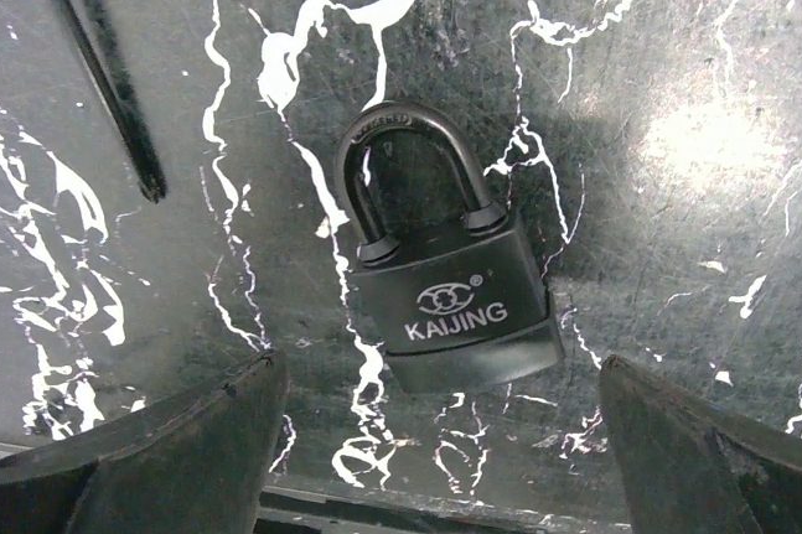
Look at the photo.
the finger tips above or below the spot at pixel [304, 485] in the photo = above
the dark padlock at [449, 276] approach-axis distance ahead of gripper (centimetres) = 1.9
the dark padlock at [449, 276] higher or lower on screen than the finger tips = higher
